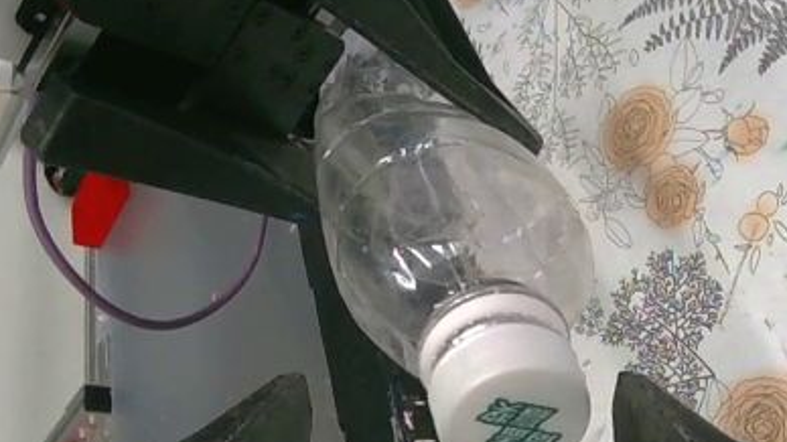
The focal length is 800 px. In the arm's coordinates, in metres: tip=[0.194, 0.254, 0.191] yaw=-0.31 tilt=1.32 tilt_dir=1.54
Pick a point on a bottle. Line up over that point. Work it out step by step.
Bottle: pixel (457, 242)
Going straight down, the gripper lands at: (461, 389)
Offset right in the picture ≈ -0.009 m
Offset up in the picture ≈ 0.035 m
Picture right, in the arm's axes = (cos(yaw), sin(yaw)) = (cos(-0.31), sin(-0.31)) = (0.952, -0.305)
Picture up, in the arm's axes = (-sin(yaw), cos(yaw)) = (0.305, 0.952)
Move = offset right × picture right + offset up × picture up = -0.009 × (0.952, -0.305) + 0.035 × (0.305, 0.952) = (0.002, 0.036) m
Target = tip + move = (0.194, 0.254) + (0.002, 0.036) = (0.196, 0.290) m
Distance to move = √(0.002² + 0.036²) = 0.036 m
Lined up to begin with (within 0.02 m)? 0.036 ≥ 0.02, so no
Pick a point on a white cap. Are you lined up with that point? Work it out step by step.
White cap: pixel (502, 374)
Going straight down, the gripper lands at: (461, 389)
Offset right in the picture ≈ 0.011 m
Offset up in the picture ≈ 0.001 m
Picture right, in the arm's axes = (cos(yaw), sin(yaw)) = (cos(-0.31), sin(-0.31)) = (0.952, -0.305)
Picture up, in the arm's axes = (-sin(yaw), cos(yaw)) = (0.305, 0.952)
Move = offset right × picture right + offset up × picture up = 0.011 × (0.952, -0.305) + 0.001 × (0.305, 0.952) = (0.011, -0.002) m
Target = tip + move = (0.194, 0.254) + (0.011, -0.002) = (0.205, 0.252) m
Distance to move = √(0.011² + (-0.002)²) = 0.011 m
Lined up (within 0.02 m)? 0.011 < 0.02, so yes
